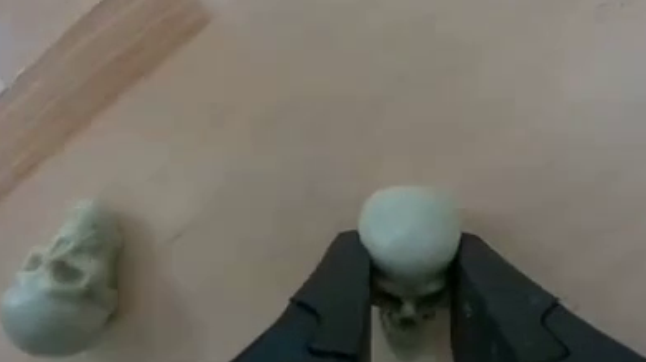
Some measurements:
**is the small tan-grey skull at (60, 296) over 5.8 cm wide
(yes/no)**
no

**Range to the small tan-grey skull at (60, 296)? Round it.**
~12 cm

